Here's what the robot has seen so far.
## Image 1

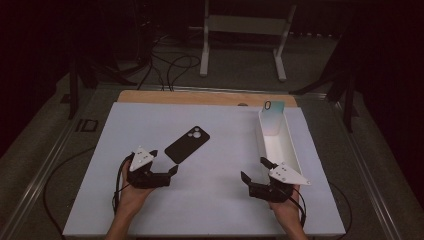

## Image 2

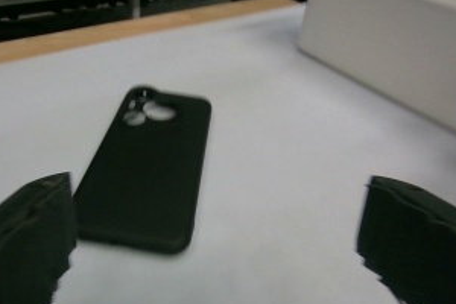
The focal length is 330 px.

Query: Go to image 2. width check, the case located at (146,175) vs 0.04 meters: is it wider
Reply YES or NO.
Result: YES
